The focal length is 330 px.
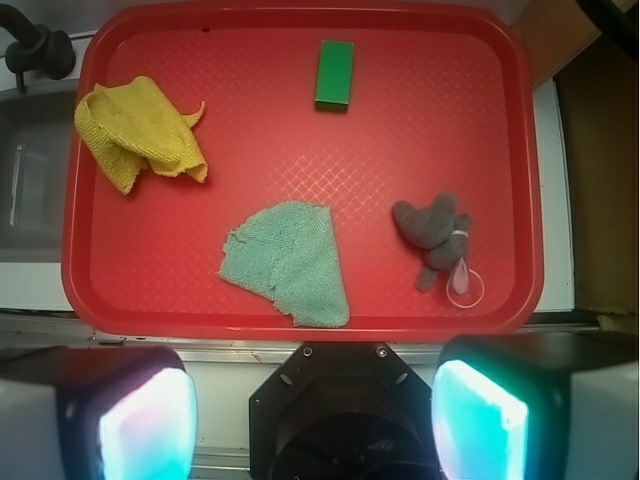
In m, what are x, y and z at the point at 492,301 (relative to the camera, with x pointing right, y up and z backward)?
(0.164, -0.049, -0.281)

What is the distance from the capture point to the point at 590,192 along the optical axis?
0.887 feet

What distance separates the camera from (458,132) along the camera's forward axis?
0.961 feet

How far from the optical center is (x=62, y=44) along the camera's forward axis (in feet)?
1.013

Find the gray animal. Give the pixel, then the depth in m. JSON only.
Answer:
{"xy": [431, 226], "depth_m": 0.249}

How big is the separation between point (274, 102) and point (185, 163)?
0.101m

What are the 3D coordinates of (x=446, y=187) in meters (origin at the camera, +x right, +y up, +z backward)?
(0.126, 0.051, -0.290)

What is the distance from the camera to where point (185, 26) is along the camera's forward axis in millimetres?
312

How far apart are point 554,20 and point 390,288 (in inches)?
10.43

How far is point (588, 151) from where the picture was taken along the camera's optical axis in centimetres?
26.9

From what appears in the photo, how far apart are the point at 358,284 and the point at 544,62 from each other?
0.256 m

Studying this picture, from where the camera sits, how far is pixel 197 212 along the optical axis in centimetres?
30.1

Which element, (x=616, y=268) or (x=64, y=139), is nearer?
(x=616, y=268)

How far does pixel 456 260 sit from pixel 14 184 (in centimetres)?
44.1

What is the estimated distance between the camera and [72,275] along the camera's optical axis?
0.297 metres

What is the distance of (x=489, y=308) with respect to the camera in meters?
0.281
